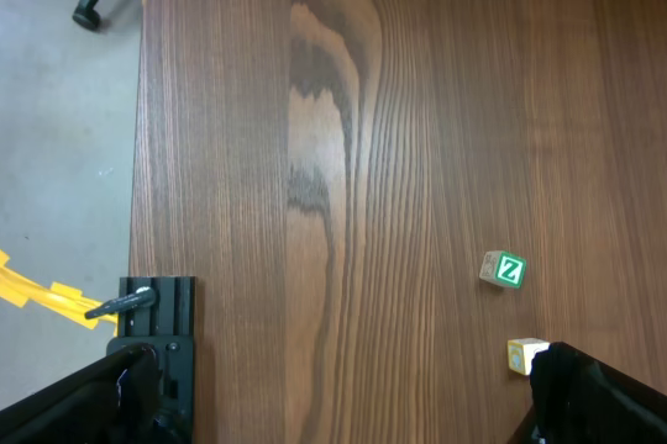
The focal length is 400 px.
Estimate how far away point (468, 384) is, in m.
0.410
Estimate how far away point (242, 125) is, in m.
0.400
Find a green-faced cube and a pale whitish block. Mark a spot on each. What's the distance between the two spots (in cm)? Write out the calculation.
Green-faced cube: at (503, 269), depth: about 39.8 cm
Pale whitish block: at (521, 347), depth: about 40.1 cm
Gap in the image plane: about 8.1 cm
Depth gap = 40.1 - 39.8 = 0.3 cm
Total distance = sqrt(gap in the image plane^2 + depth gap^2) = sqrt(8.1^2 + 0.3^2) = 8.1 cm
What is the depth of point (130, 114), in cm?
38.3
